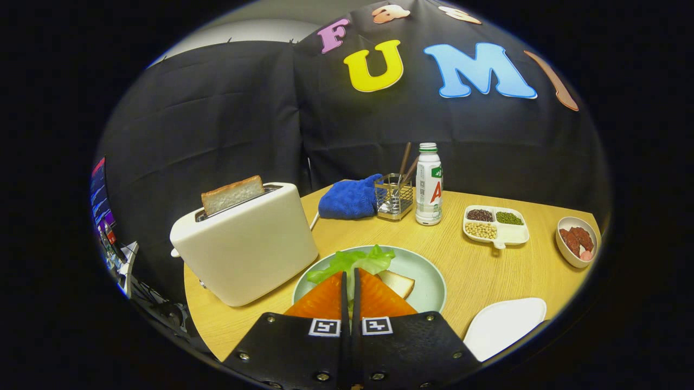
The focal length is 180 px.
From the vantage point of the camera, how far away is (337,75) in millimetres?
614

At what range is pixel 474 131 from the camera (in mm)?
392

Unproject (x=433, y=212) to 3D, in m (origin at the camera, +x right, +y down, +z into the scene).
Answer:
(0.173, 0.024, 0.350)

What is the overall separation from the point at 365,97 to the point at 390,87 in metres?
0.121

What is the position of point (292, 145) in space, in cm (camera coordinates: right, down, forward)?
(-34.9, -37.8, 95.2)

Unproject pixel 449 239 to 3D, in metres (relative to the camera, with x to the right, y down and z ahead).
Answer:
(0.188, 0.083, 0.299)

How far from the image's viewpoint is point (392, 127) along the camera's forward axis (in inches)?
22.96

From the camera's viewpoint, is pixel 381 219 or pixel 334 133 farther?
pixel 334 133

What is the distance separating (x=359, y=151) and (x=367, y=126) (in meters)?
0.133

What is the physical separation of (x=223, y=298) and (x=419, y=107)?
73.6 cm

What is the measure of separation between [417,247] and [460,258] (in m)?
0.084

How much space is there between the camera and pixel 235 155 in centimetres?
75.9

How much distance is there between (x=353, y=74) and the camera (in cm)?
56.6

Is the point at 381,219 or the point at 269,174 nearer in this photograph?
the point at 381,219

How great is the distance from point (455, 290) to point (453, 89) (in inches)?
23.24

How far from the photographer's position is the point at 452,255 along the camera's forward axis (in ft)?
0.837

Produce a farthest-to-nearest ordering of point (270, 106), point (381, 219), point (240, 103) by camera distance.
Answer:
point (270, 106) → point (240, 103) → point (381, 219)

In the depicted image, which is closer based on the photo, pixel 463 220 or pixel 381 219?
pixel 463 220

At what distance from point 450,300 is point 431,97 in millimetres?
607

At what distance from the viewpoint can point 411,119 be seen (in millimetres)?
519

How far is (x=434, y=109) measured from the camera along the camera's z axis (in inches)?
17.71

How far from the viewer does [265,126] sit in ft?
2.677

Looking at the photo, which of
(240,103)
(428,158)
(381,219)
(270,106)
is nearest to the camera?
(428,158)
